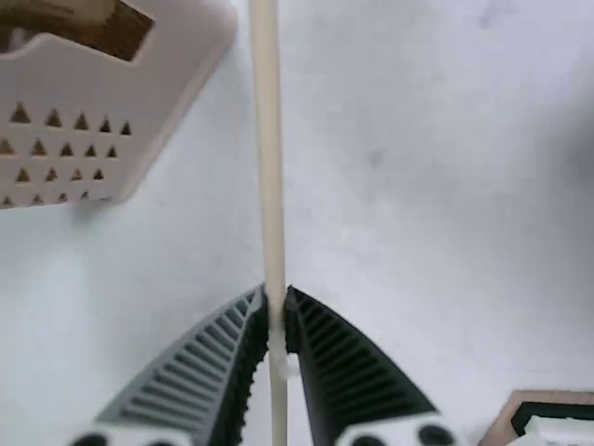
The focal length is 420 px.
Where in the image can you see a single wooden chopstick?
[266, 168]

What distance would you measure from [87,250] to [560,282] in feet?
0.933

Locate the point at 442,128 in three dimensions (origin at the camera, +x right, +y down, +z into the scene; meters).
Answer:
(0.072, -0.047, 0.206)

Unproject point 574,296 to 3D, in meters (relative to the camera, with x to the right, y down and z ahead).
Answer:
(0.133, 0.035, 0.201)

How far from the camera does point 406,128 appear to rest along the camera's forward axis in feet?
0.692

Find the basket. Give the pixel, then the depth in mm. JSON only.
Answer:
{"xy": [102, 120], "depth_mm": 199}

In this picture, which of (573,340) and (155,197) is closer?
(573,340)

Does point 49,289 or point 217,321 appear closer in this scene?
point 217,321

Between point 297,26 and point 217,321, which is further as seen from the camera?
point 297,26

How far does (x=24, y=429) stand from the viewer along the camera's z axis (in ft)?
1.097

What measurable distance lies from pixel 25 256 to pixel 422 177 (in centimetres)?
28.4

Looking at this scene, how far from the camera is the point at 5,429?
0.342 metres

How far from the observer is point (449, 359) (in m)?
0.220

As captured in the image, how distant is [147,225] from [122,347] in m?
0.090

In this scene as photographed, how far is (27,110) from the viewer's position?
0.160m

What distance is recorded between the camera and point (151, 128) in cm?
23.8

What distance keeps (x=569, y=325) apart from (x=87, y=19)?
25.0cm

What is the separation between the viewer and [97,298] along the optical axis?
0.293 metres

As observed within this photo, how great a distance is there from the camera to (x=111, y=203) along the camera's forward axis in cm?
27.5
